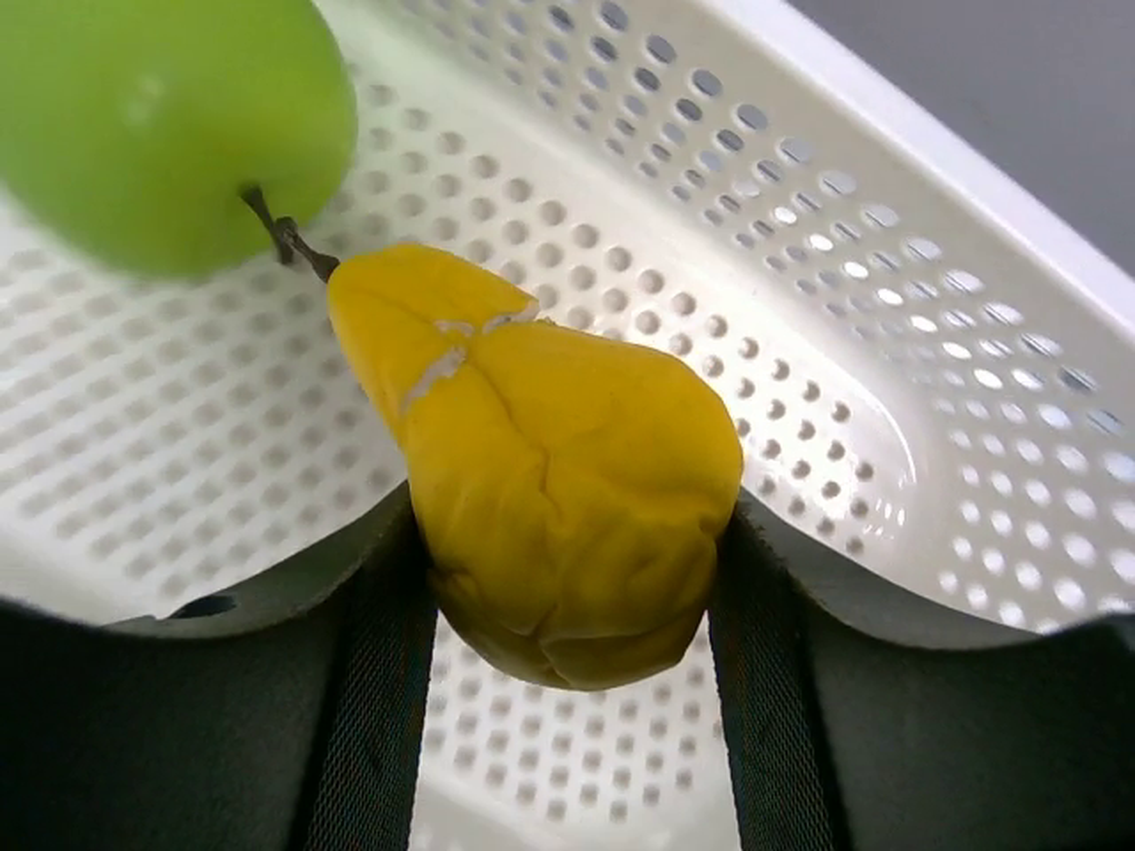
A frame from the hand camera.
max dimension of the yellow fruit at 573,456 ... 8 cm
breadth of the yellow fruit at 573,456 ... 5 cm
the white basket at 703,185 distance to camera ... 18 cm
